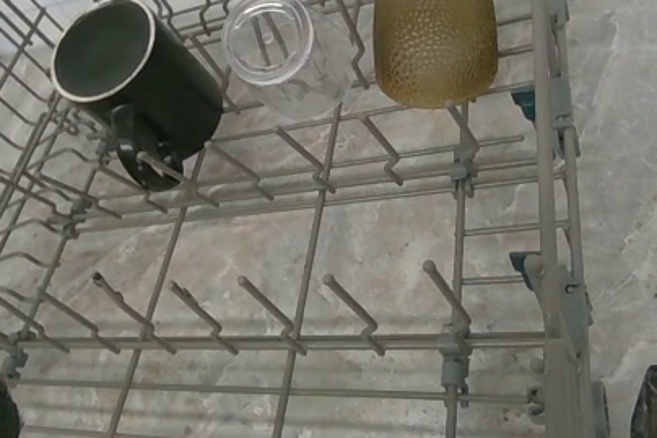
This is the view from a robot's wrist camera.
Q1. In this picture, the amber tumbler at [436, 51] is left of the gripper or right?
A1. right

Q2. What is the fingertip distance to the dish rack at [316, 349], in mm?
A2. 264 millimetres

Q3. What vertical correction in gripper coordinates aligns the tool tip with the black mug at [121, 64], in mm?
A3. 43 millimetres down

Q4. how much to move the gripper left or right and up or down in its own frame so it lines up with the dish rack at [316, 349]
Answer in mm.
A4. 1 millimetre left, then 170 millimetres down

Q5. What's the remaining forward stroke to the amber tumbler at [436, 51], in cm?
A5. 26.4 centimetres

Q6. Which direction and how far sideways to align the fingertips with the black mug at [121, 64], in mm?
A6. 126 millimetres left

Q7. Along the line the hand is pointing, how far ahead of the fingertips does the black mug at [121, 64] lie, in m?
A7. 0.319 metres

